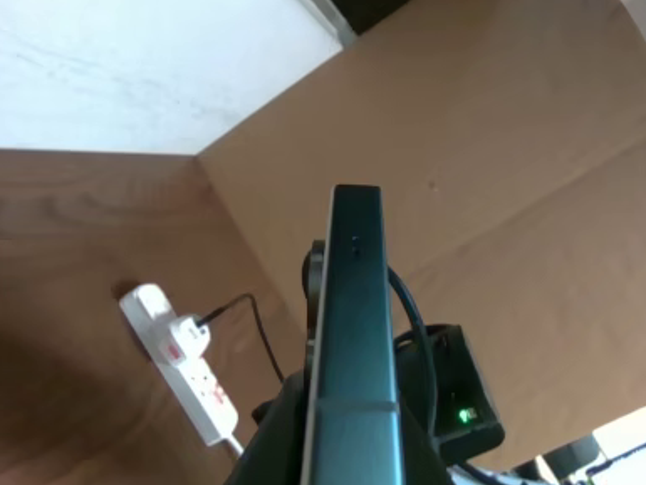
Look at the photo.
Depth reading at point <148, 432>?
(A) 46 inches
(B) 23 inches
B

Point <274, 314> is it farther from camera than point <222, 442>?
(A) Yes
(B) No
A

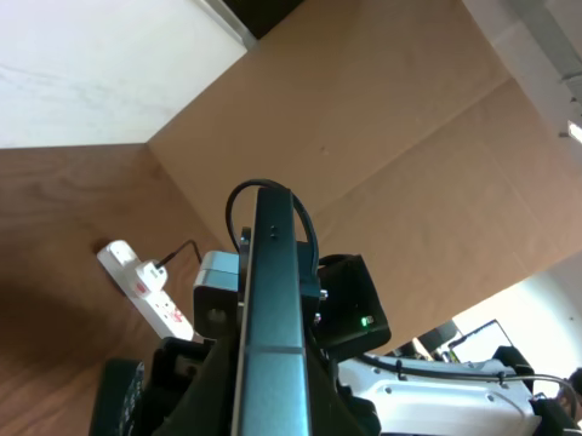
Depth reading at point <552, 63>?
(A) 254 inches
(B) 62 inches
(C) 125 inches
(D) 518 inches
C

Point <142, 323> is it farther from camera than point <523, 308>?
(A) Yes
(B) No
B

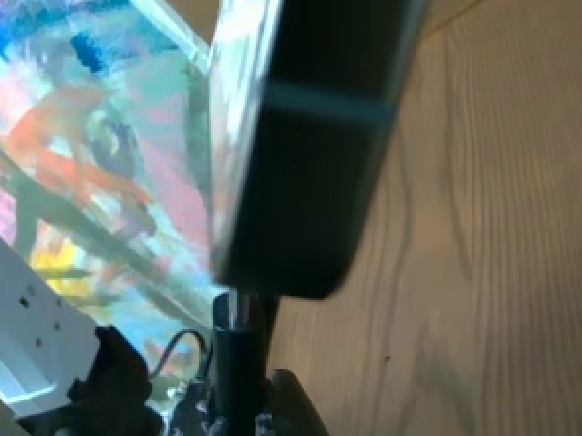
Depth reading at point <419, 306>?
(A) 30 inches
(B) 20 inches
B

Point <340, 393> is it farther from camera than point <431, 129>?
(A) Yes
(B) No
B

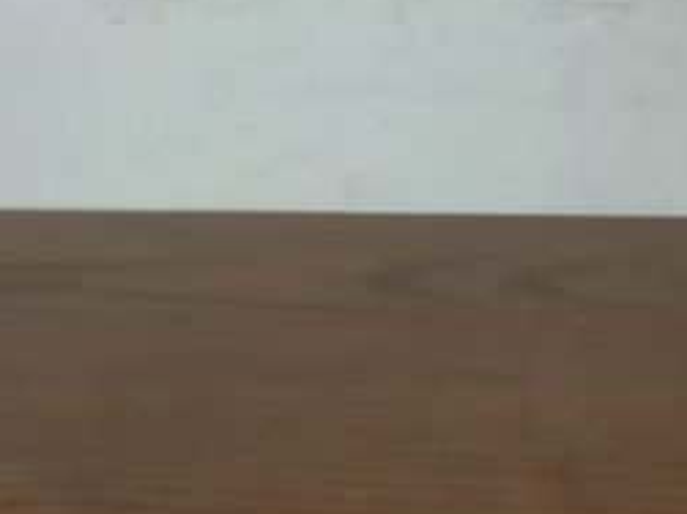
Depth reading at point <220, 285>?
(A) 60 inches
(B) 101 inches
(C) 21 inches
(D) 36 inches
C

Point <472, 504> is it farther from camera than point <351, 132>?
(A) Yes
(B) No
B

